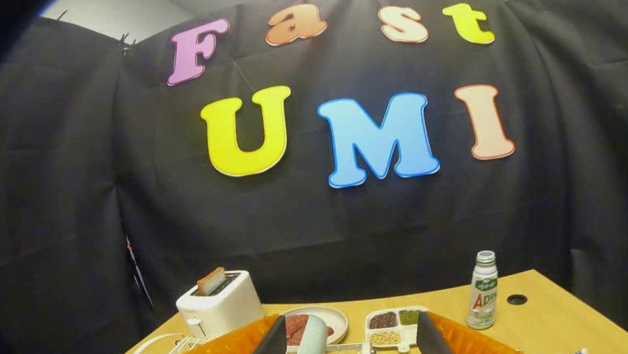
how far away is the point at <428, 144> from the point at <475, 116>
[centimeters] A rough figure will do.

~22 cm

Estimate how far the point at <518, 81> lies from the point at <148, 217> in the physical scene. [centimeters] A rough figure will do.

~150 cm

Less than 200 cm between the lens and the point at <518, 81>?

Yes

Could you check which is nearer to the camera, the point at <169, 320> or the point at <148, 217>?

The point at <169, 320>

How far from the point at <524, 95> is the point at <169, 320>? [centimeters] A rough figure will do.

~149 cm

depth from camera for the point at <475, 116>
[centimeters] A rough figure will do.

~78 cm

Depth to the point at <428, 144>, please. [centimeters] A rough figure will do.

~79 cm

